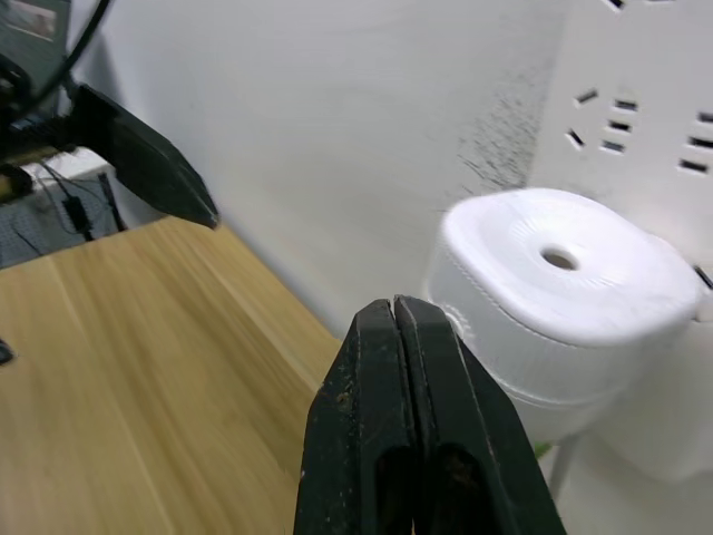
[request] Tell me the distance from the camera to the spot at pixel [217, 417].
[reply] approximately 0.353 m
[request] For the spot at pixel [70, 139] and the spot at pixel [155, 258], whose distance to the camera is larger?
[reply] the spot at pixel [155, 258]
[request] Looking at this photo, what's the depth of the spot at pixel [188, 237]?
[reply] approximately 0.530 m
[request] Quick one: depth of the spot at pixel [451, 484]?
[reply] approximately 0.059 m
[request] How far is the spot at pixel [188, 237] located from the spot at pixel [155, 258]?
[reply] approximately 0.048 m
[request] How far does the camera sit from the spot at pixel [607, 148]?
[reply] approximately 0.144 m
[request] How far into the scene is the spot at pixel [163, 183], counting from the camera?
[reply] approximately 0.164 m
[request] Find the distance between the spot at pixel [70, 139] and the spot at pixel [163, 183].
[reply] approximately 0.045 m
